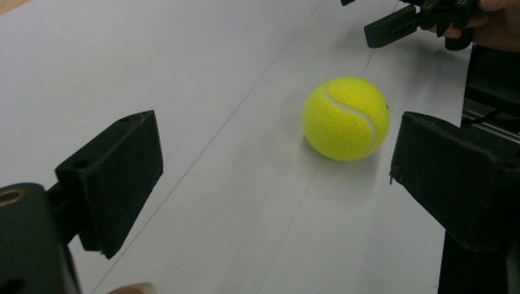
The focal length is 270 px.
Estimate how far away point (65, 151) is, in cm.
21.6
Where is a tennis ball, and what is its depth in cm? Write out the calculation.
Position in the image: (345, 108)
Edges: (303, 118), (389, 118)
Size in the image = 389 - 303 = 86 px
Physical size ≈ 6.2 cm
Depth = focal length * physical size / size in the image = 270 * 6.2 / 86 = 19.5 cm
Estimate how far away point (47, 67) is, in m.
0.264
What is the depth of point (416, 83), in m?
0.296
